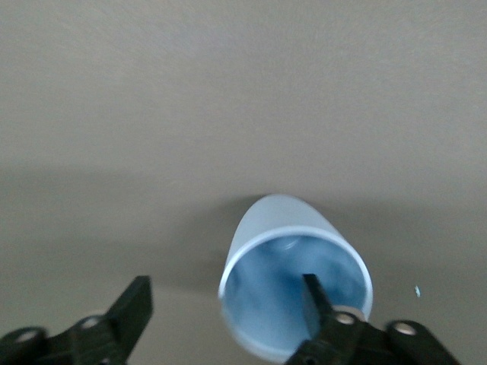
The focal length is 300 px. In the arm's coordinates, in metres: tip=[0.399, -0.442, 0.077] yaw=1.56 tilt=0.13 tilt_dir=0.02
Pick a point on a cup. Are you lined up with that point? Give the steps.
Cup: pixel (290, 251)
Where the gripper would land: (227, 297)
Offset right in the picture: about 0.044 m
Offset up in the picture: about 0.001 m
Picture right, in the arm's axes = (cos(yaw), sin(yaw)) = (cos(1.56), sin(1.56)) = (0.011, 1.000)
Picture up, in the arm's axes = (-sin(yaw), cos(yaw)) = (-1.000, 0.011)
Move = offset right * picture right + offset up * picture up = 0.044 * (0.011, 1.000) + 0.001 * (-1.000, 0.011) = (-0.001, 0.044) m
Goal = tip + move = (0.399, -0.442) + (-0.001, 0.044) = (0.398, -0.398) m
Distance to move = sqrt((-0.001)^2 + 0.044^2) = 0.044 m
Lined up (within 0.02 m)? 0.044 >= 0.02, so no
